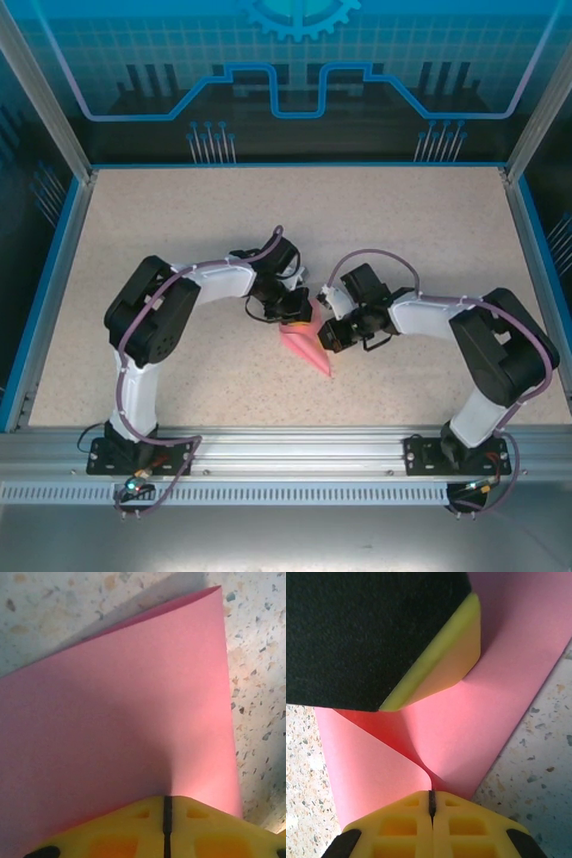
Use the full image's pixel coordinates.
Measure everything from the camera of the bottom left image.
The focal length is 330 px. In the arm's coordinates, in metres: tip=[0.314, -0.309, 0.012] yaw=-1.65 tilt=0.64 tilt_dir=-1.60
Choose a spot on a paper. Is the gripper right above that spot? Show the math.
Paper: at (80, 727)
Where the gripper would land: (165, 810)
Gap right in the image ≈ -0.022 m
Gap up in the image ≈ 0.036 m
Image right, in the arm's axes = (cos(yaw), sin(yaw)) = (cos(-1.65), sin(-1.65)) = (-0.079, -0.997)
Image up, in the arm's axes = (-sin(yaw), cos(yaw)) = (0.997, -0.079)
Move = gap right × image right + gap up × image up = -0.022 × (-0.079, -0.997) + 0.036 × (0.997, -0.079) = (0.038, 0.019) m
Target = tip + move = (0.314, -0.309) + (0.038, 0.019) = (0.352, -0.290) m
Distance to move = √(0.038² + 0.019²) = 0.042 m
Lined up (within 0.02 m)? 0.042 ≥ 0.02, so no
